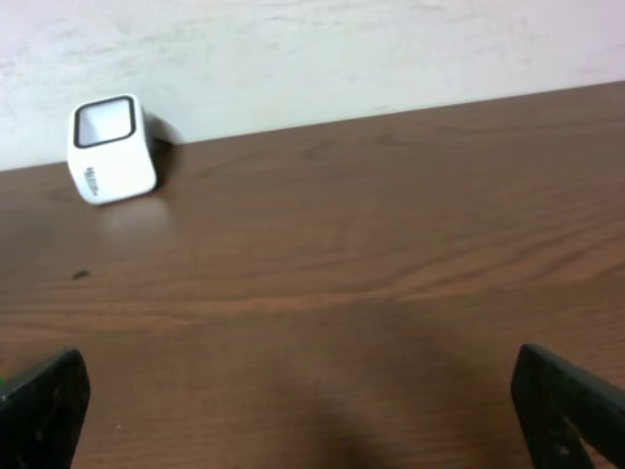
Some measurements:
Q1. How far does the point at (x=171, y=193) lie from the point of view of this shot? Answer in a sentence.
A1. The depth of the point at (x=171, y=193) is 48.2cm.

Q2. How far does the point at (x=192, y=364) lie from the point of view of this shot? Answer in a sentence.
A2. The depth of the point at (x=192, y=364) is 28.4cm.

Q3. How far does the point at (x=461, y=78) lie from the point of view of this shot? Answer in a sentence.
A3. The depth of the point at (x=461, y=78) is 55.6cm.

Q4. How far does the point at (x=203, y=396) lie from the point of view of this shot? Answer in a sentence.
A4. The depth of the point at (x=203, y=396) is 26.2cm.

